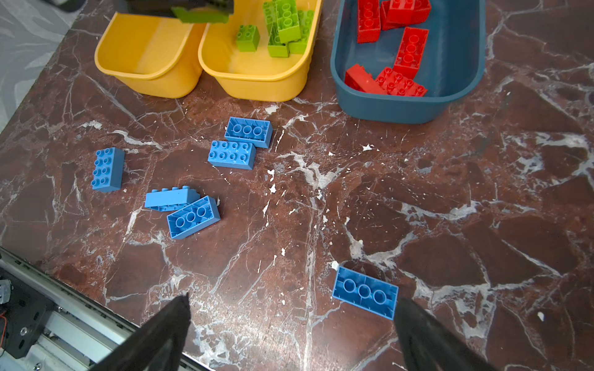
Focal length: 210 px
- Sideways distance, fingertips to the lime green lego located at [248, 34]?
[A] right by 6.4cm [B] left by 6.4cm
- [B]
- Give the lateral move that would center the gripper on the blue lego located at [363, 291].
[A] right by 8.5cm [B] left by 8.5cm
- [A]
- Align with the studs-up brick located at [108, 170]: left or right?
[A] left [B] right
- [A]
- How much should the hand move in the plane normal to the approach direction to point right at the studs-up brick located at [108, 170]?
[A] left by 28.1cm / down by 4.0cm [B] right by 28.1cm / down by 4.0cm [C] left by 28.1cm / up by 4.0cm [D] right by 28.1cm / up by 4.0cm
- [A]
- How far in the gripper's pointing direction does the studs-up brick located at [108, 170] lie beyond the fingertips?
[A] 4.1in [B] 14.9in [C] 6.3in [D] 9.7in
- [D]
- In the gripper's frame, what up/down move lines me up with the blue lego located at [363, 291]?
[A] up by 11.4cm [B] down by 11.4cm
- [B]
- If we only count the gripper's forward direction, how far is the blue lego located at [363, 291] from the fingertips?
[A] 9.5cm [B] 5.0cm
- [A]
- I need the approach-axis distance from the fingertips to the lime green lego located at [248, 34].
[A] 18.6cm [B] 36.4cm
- [B]
